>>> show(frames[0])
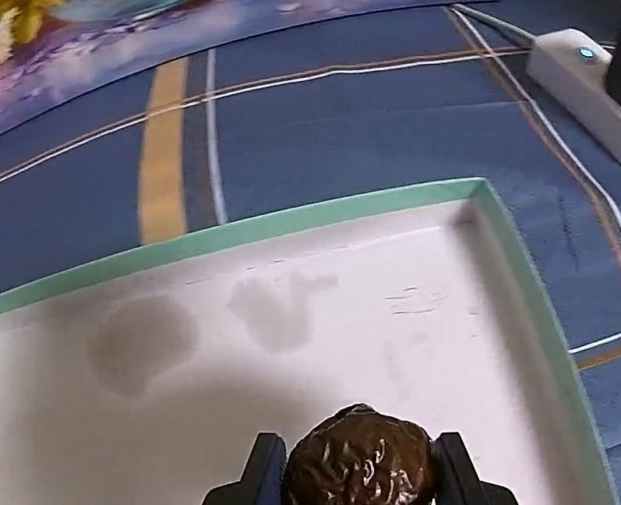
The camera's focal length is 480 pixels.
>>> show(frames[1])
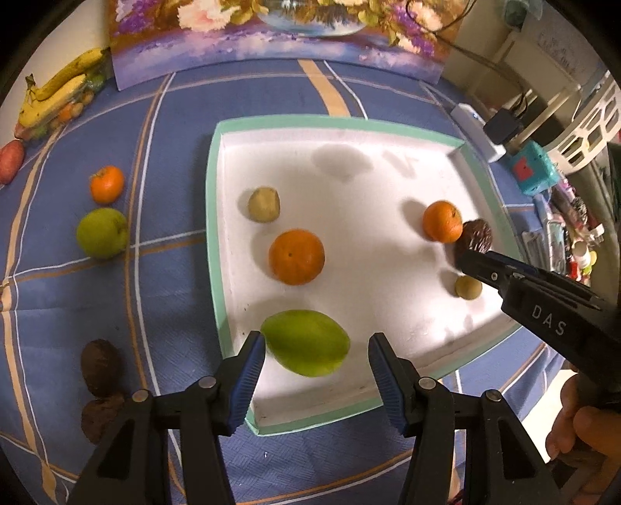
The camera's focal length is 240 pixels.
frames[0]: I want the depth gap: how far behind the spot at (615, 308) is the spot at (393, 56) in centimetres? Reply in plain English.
How much farther the spot at (393, 56) is than the spot at (615, 308) from the camera: 12.5 cm.
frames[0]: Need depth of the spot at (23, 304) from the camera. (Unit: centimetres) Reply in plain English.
The depth of the spot at (23, 304) is 22.4 cm.
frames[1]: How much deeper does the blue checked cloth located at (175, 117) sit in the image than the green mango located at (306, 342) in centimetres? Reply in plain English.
The blue checked cloth located at (175, 117) is farther from the camera than the green mango located at (306, 342) by 6.0 cm.
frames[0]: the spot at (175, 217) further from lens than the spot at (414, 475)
Yes.
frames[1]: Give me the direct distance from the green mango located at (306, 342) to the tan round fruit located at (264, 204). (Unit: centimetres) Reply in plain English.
A string stretched from the green mango located at (306, 342) to the tan round fruit located at (264, 204) would measure 9.4 cm.
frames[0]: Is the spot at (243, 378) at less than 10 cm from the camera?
No.
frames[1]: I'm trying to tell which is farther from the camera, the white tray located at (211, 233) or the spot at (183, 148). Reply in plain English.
Of the two, the white tray located at (211, 233) and the spot at (183, 148), the farther is the spot at (183, 148).
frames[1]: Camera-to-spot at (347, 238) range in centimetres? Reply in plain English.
From where the picture was taken, the spot at (347, 238) is about 18.5 cm away.
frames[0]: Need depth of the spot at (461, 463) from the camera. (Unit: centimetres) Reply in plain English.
The distance between the lens and the spot at (461, 463) is 9.1 cm.
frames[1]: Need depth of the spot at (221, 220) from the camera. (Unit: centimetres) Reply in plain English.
The spot at (221, 220) lies at roughly 16.4 cm from the camera.
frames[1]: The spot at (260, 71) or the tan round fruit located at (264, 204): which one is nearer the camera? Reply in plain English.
Weighing the spot at (260, 71) against the tan round fruit located at (264, 204) for camera distance, the nearer is the tan round fruit located at (264, 204).
